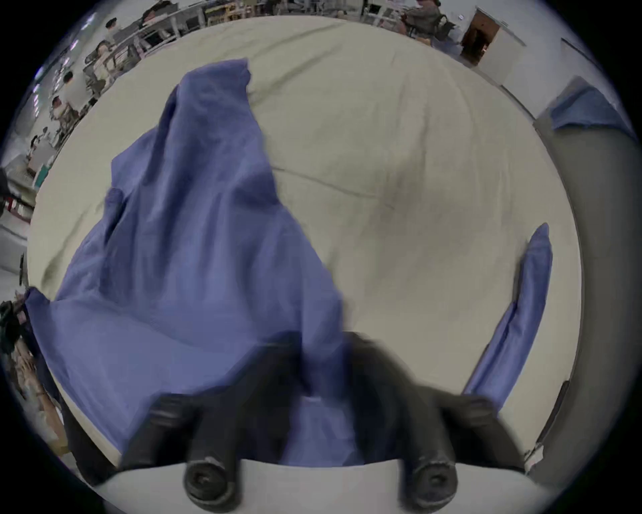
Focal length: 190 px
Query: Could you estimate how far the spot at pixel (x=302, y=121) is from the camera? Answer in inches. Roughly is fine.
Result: 6 inches
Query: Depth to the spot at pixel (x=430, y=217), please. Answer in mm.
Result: 133 millimeters
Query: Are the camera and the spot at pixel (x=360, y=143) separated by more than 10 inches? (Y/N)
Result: N
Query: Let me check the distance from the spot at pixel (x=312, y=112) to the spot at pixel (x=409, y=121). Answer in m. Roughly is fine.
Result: 0.10 meters
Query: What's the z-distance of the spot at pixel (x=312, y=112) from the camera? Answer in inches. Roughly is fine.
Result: 6 inches
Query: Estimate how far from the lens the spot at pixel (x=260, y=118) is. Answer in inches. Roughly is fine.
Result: 6 inches
